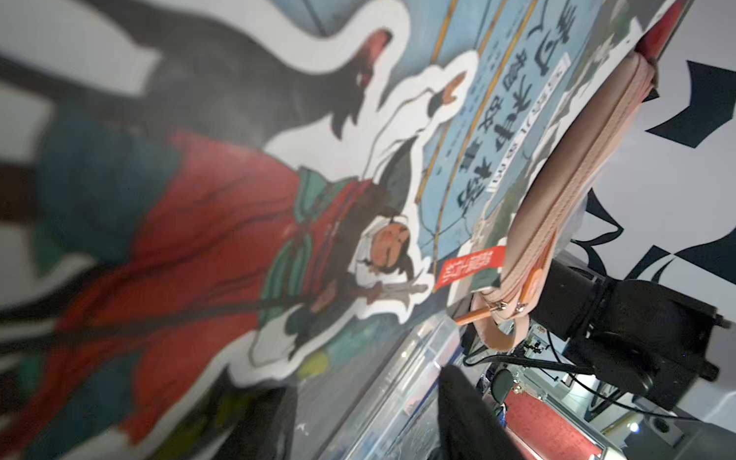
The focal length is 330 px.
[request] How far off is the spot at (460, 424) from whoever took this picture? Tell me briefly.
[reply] 0.079 metres from the camera.
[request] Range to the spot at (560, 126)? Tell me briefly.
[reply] That's 0.176 metres.
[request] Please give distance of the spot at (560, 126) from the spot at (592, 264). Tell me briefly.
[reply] 0.577 metres
